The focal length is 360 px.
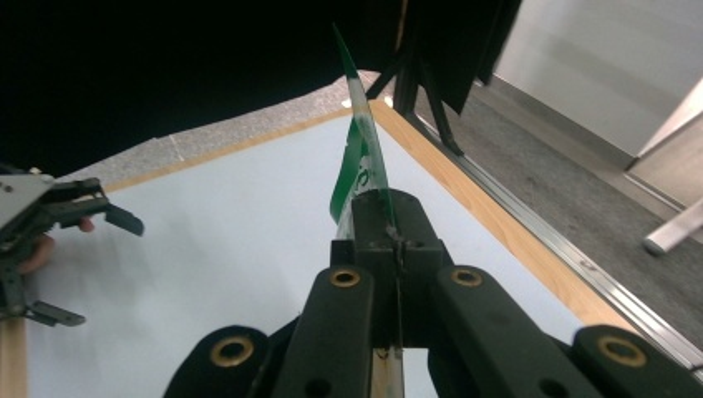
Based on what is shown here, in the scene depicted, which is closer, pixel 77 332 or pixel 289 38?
pixel 77 332

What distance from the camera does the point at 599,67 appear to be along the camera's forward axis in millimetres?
1342

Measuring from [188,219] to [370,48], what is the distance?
1139mm

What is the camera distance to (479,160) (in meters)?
1.453

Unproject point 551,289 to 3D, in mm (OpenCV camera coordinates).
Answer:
(234, 106, 418)

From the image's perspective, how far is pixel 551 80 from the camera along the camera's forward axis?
1517 millimetres

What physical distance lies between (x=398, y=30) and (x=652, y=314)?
1254 millimetres

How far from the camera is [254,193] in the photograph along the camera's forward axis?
1.583 feet

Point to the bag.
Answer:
[358,158]

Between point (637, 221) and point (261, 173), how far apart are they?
4.537ft

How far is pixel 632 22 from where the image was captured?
1204mm

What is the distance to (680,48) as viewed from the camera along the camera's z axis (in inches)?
44.65

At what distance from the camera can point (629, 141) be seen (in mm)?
1369

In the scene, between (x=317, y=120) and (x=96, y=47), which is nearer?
(x=317, y=120)

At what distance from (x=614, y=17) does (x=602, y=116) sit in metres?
0.358

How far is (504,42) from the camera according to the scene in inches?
63.26

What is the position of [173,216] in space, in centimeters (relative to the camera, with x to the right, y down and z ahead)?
(-22.4, 2.3, 45.2)

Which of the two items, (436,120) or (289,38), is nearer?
(289,38)
